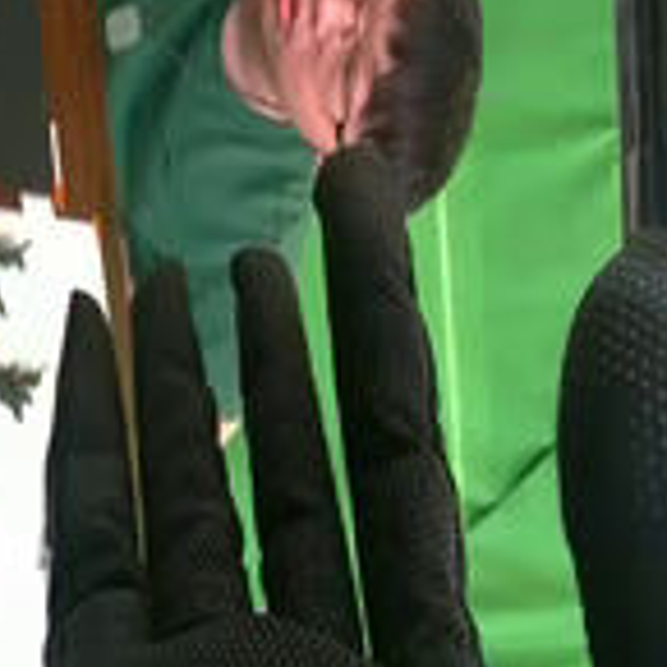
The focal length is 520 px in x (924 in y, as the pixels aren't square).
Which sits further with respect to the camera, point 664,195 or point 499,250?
point 664,195

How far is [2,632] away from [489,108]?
1395 millimetres

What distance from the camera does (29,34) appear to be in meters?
0.346

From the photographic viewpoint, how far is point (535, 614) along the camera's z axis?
1.363 m

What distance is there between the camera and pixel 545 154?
1.465 m

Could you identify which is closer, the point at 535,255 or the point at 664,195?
the point at 535,255

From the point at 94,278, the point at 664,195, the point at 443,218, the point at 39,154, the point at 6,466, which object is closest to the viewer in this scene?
the point at 6,466

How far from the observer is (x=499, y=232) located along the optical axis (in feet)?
4.774

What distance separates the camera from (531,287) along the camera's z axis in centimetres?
146.4

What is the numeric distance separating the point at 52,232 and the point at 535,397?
133.1cm

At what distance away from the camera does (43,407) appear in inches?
12.51

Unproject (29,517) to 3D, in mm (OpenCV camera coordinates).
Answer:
(-184, 62, 291)

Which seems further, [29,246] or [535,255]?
[535,255]

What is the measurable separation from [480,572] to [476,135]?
643 millimetres

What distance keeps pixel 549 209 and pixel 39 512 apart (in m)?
1.408

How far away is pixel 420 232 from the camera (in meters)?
1.448

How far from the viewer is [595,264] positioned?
1484 millimetres

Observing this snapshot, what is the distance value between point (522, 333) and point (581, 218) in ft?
0.759

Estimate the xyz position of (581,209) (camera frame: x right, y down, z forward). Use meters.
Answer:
(0.648, -0.182, 1.477)

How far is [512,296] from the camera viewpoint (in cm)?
145.8

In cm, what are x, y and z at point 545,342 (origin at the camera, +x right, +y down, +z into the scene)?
(55.5, 1.6, 146.6)

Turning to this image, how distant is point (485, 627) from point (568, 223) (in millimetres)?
640

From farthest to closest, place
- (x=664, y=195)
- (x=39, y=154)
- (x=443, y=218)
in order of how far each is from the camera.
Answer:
(x=664, y=195) → (x=443, y=218) → (x=39, y=154)
